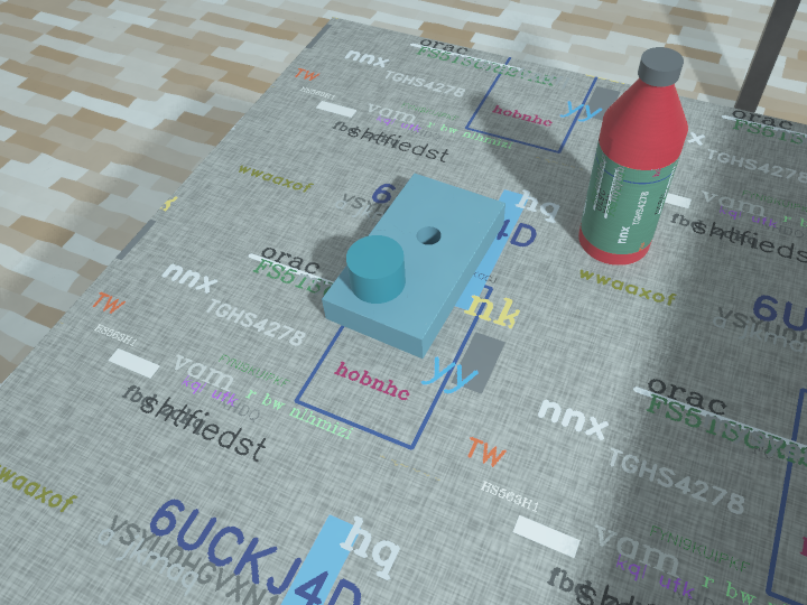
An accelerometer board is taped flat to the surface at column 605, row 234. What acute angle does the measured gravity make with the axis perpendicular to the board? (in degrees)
about 90°
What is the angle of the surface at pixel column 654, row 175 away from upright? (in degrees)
about 0°
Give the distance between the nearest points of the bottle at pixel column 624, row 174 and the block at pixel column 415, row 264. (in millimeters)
about 71 millimetres
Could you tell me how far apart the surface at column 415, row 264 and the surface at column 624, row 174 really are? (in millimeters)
about 189 millimetres
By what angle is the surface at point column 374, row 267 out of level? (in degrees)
about 0°
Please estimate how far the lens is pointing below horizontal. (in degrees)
about 53°
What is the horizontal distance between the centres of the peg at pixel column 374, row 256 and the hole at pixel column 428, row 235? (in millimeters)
about 68 millimetres
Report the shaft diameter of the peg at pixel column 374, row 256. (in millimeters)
about 48 millimetres
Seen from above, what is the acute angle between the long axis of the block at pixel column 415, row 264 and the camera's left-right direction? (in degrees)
about 62°
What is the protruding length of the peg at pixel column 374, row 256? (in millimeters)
about 33 millimetres
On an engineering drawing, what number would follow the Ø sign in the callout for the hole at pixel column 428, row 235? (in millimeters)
about 22 millimetres
